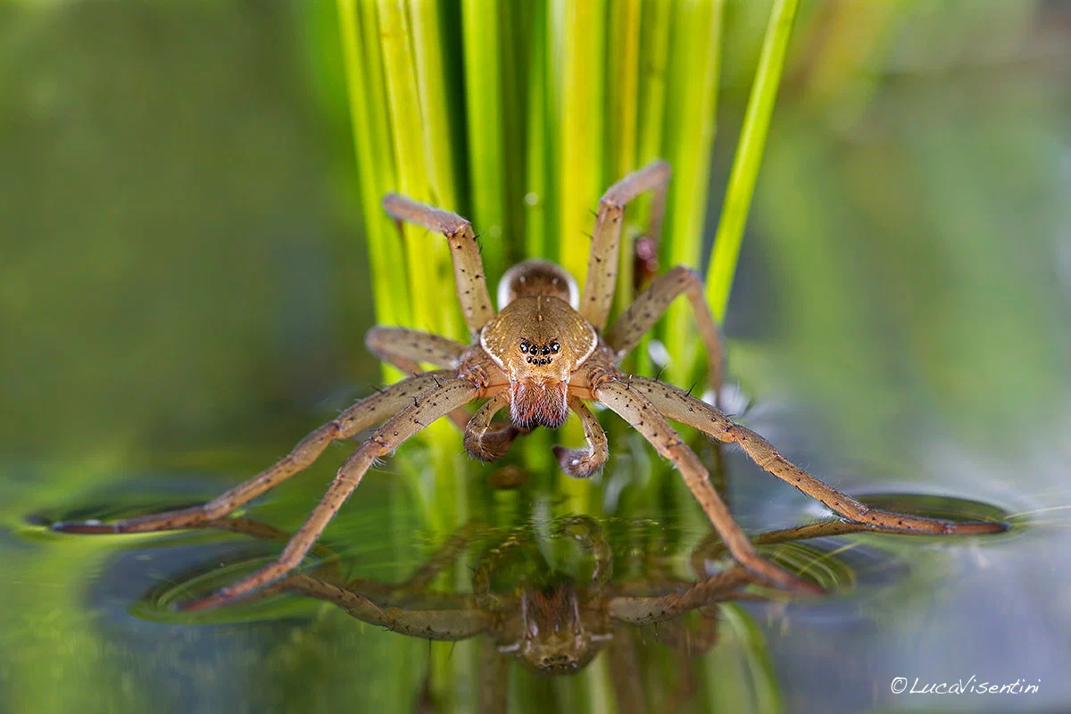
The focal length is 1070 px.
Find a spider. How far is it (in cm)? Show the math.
Location: (535, 392)
Edge pixels: (53, 527), (998, 527)
Span in the image = 998 - 53 = 945 px
Physical span ≈ 3.8 cm
Depth = focal length × physical span / span in the image = 1070 × 3.8 / 945 = 4.3 cm
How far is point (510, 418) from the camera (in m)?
0.044
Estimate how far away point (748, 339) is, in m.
0.059
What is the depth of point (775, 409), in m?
0.052
